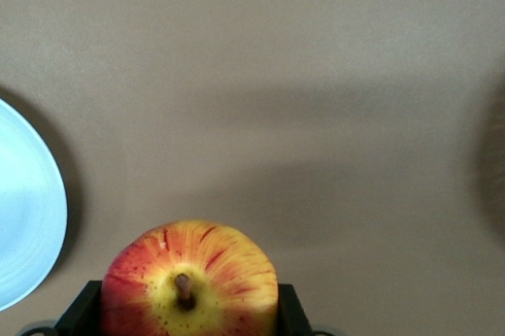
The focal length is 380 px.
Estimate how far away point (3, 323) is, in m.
0.34
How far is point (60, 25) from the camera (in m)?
0.29
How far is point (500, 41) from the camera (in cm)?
32.1
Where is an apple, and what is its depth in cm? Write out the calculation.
Location: (189, 291)
Edge pixels: (101, 309), (276, 309)
Apparent size = 276 − 101 = 175 px
Real size ≈ 6.1 cm
Depth = focal length × real size / apparent size = 380 × 6.1 / 175 = 13.2 cm
